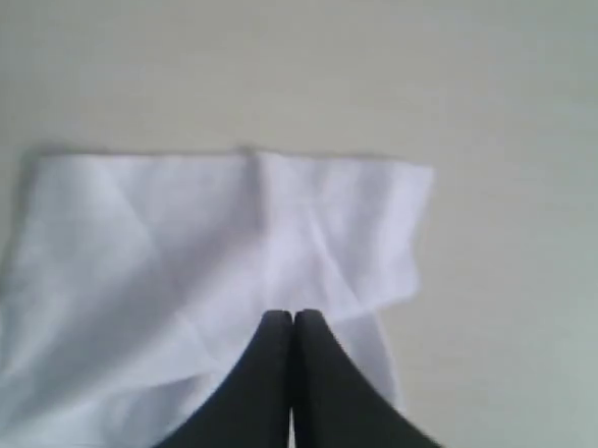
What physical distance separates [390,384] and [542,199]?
10.5cm

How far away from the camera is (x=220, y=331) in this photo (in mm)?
223

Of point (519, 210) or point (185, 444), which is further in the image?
point (519, 210)

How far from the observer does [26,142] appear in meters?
0.23

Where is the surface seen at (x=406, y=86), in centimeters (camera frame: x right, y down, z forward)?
(4.9, -6.3, 22.8)

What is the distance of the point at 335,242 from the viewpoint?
0.23 metres

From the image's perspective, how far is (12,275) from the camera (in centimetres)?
22.9

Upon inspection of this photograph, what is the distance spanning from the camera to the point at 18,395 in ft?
0.72

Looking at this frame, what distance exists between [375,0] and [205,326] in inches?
6.59

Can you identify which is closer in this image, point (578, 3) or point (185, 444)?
point (185, 444)

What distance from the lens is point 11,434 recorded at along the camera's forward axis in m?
0.22

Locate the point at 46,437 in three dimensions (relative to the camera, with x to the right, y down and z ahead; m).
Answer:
(-0.107, 0.091, 0.217)

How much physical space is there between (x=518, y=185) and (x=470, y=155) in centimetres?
2.5

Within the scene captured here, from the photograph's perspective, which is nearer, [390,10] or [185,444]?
[185,444]

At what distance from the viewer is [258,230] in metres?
0.23

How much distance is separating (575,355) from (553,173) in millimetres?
79

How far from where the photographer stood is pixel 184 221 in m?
0.23

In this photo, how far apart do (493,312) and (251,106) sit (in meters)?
0.14

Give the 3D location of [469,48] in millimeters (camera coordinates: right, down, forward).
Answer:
(77, -80, 228)

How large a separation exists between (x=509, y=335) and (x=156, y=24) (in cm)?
21.4

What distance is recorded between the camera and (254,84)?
0.23 metres
